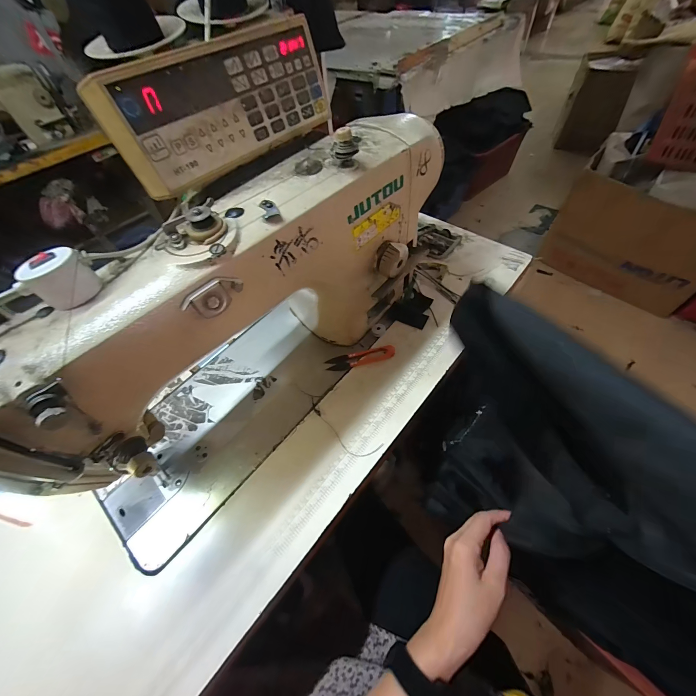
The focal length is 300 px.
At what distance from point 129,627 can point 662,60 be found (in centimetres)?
271.4

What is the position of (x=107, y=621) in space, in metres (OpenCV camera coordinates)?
(-0.246, 0.280, 0.309)

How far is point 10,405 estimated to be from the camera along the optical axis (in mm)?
179

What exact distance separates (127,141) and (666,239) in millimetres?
1603

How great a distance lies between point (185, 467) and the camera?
1.230 feet

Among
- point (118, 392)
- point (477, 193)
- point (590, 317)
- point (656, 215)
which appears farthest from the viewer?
point (477, 193)

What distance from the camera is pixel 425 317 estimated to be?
47.5cm

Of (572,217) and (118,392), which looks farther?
(572,217)

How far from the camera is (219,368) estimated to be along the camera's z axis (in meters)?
0.447

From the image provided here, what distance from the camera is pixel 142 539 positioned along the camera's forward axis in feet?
1.110

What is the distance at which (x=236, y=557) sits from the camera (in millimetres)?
323

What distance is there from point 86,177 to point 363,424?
1.537 meters

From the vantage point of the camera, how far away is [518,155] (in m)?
1.951

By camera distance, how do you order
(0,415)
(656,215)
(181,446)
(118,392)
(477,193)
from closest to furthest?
(0,415)
(118,392)
(181,446)
(656,215)
(477,193)

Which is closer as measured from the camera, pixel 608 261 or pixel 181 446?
pixel 181 446

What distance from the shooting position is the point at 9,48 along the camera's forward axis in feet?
3.110

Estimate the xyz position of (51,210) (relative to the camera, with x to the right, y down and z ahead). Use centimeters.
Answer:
(-111.2, -51.5, 113.2)

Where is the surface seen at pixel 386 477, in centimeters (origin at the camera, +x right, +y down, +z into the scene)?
(6.7, 22.6, 52.5)

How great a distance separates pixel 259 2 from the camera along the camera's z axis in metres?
0.412

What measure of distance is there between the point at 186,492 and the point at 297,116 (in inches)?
17.38

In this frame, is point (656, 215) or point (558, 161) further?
point (558, 161)

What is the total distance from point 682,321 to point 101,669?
1.856 meters

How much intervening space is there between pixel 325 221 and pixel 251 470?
29.9cm
